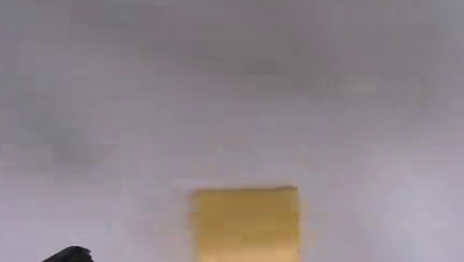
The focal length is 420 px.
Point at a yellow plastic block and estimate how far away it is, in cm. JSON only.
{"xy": [245, 228], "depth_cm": 13.5}
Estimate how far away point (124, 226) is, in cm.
14.6
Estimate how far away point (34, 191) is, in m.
0.13
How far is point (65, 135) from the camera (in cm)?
11.3
